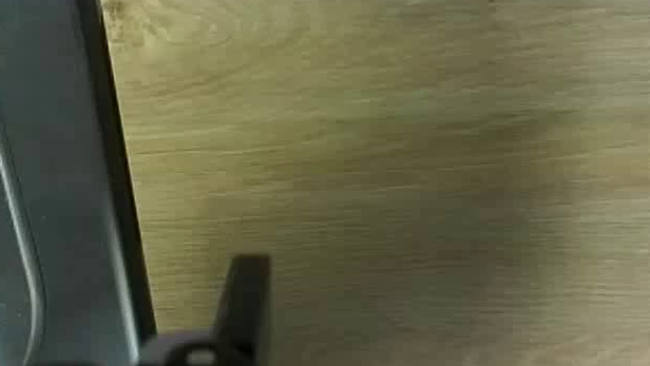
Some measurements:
### Find the distance between the steel sink at (x=3, y=153) and the camera.
a. 15.6 centimetres
b. 23.0 centimetres
c. 33.8 centimetres
c

### How far back from the lens is the spot at pixel (x=288, y=1)?
a. 62.3 centimetres
b. 127.0 centimetres
c. 30.6 centimetres
d. 15.0 centimetres
c

### What distance separates the spot at pixel (x=128, y=288) from the camera?
a. 35.6 centimetres
b. 19.1 centimetres
a

